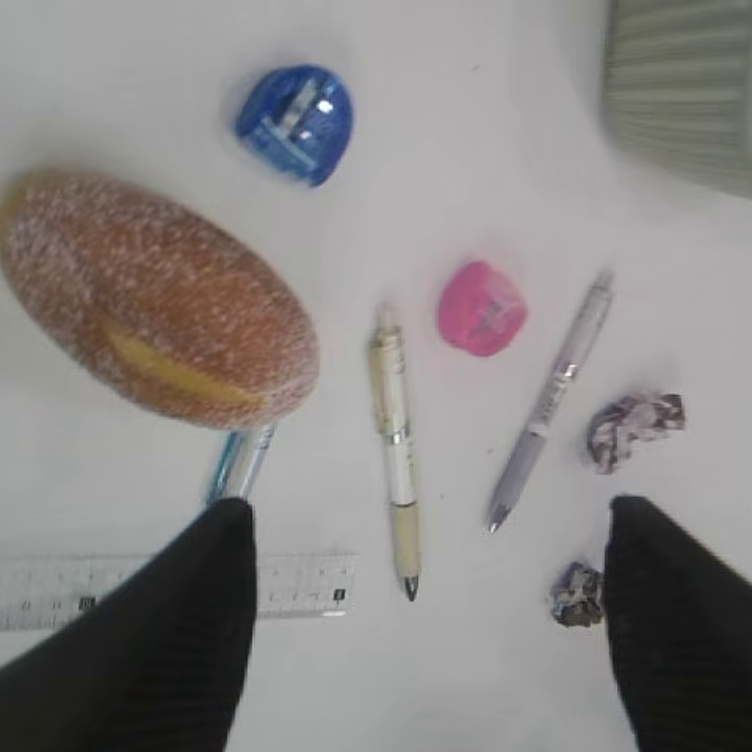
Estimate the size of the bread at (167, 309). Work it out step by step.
Actual size ≈ 11.2 cm
Edges: (3, 194), (301, 403)
Apparent size = sqrt((301 - 3)^2 + (403 - 194)^2) = 364 px
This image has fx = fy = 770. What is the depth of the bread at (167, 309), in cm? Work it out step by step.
Distance from the camera = focal length * actual size / apparent size = 770 * 11.2 / 364 = 23.7 cm
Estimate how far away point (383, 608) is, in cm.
37.2
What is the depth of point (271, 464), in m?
0.322
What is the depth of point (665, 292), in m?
0.428
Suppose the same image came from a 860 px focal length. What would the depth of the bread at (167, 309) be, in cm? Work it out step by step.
Distance from the camera = focal length * actual size / apparent size = 860 * 11.2 / 364 = 26.5 cm
